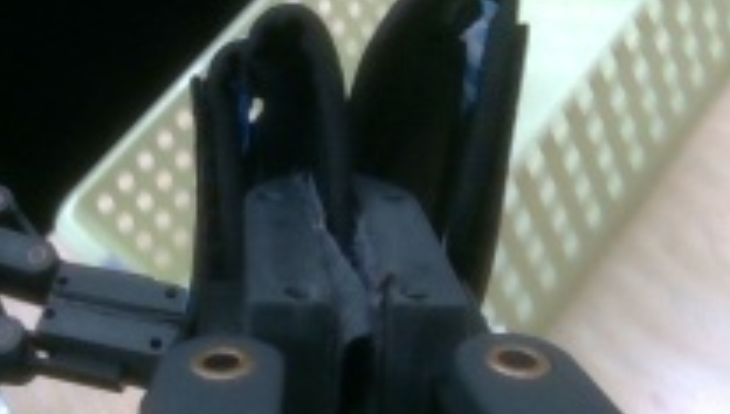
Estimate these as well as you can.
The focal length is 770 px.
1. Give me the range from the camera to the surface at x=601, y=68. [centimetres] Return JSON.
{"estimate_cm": 27.0}
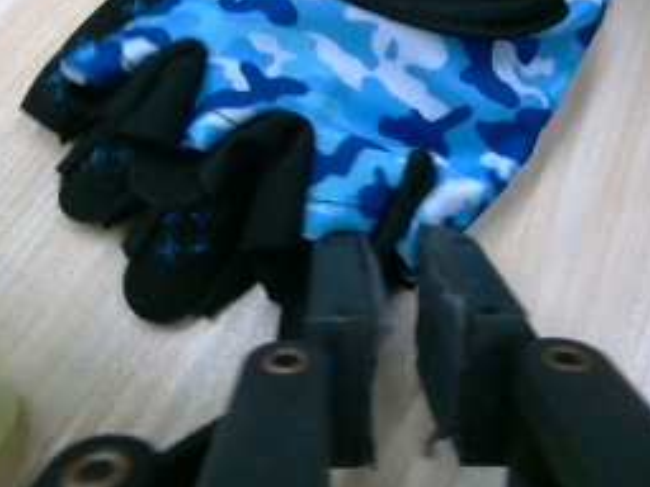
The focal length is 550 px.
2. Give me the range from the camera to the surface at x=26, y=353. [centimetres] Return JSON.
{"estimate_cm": 11.2}
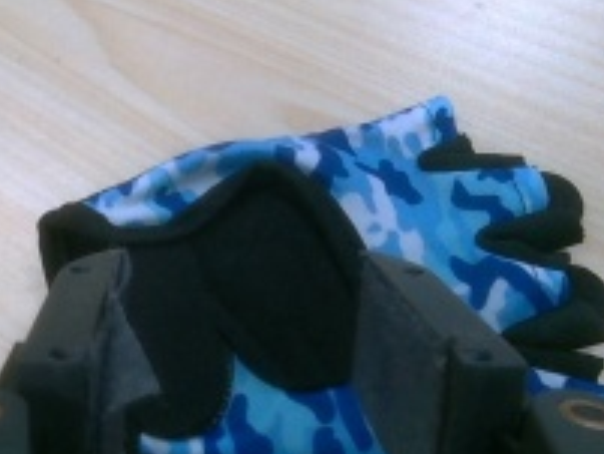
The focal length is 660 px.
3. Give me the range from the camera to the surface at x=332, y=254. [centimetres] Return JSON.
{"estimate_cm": 15.2}
